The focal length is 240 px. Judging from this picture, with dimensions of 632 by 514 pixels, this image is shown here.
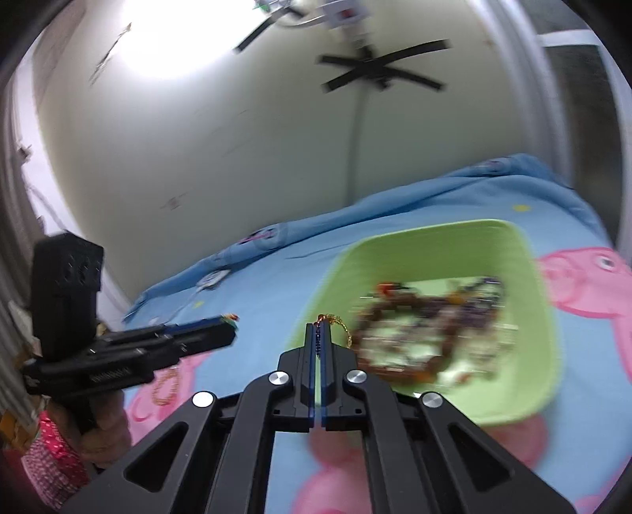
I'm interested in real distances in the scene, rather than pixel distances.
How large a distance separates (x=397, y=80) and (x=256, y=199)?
0.347 metres

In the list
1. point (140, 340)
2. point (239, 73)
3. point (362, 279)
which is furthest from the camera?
point (239, 73)

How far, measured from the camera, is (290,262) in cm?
41.9

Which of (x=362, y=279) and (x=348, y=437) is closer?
(x=348, y=437)

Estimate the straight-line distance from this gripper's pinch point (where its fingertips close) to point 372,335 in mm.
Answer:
85

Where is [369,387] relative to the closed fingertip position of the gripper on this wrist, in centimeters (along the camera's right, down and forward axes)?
(1.6, 0.2, -5.7)

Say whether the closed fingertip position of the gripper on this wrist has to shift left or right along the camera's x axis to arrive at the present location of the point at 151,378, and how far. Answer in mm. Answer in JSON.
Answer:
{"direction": "left", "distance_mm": 94}

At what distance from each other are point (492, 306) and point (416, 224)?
19.4cm

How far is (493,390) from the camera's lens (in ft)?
0.374

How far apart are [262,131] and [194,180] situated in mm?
192

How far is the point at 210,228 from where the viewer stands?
1.692ft

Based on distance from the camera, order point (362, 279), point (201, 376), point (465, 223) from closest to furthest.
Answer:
point (465, 223) < point (362, 279) < point (201, 376)

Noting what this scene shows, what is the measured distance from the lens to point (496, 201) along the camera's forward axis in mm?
275

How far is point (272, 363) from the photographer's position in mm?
245

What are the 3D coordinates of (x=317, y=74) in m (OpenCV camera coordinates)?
(0.000, -0.323, 0.305)

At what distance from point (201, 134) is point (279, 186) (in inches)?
7.87

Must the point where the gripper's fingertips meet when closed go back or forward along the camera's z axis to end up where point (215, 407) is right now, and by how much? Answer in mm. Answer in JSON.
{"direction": "back", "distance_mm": 67}

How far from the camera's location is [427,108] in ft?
1.006

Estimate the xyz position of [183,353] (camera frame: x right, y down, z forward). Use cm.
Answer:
(-8.7, 5.4, 13.5)

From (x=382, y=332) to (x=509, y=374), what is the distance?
0.114 metres

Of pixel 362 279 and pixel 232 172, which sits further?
pixel 232 172

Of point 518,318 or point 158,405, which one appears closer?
point 518,318

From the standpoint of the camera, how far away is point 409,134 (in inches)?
13.42

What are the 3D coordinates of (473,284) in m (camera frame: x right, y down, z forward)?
(0.145, 0.013, 0.192)

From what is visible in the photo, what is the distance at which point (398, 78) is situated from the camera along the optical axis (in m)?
0.286

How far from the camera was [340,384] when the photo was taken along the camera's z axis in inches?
3.12

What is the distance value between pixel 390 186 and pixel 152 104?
54.2 centimetres
